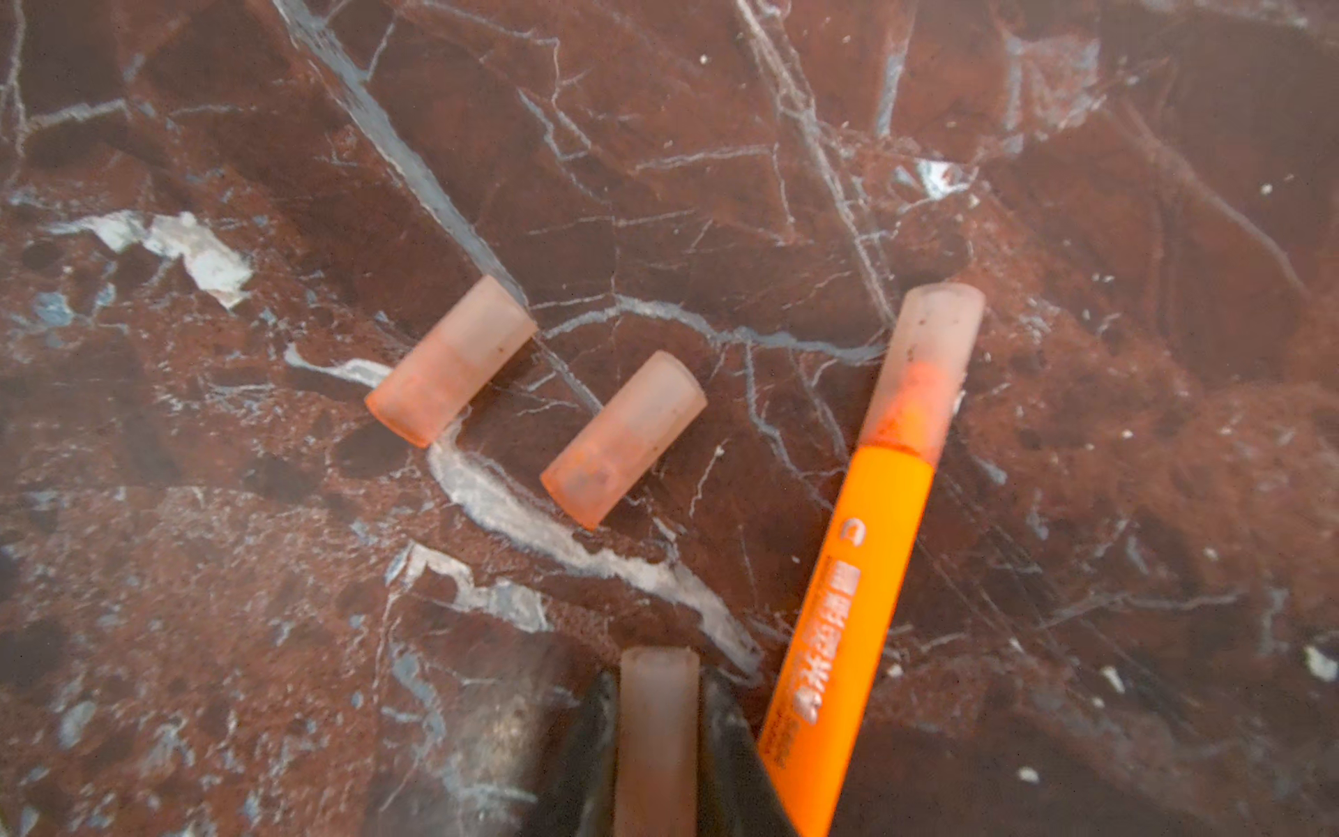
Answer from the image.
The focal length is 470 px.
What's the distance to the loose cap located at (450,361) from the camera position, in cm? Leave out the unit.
10
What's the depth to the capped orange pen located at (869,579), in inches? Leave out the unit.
3
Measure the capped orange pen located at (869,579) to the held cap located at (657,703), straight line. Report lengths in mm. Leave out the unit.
46
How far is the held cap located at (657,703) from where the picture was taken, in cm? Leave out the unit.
9
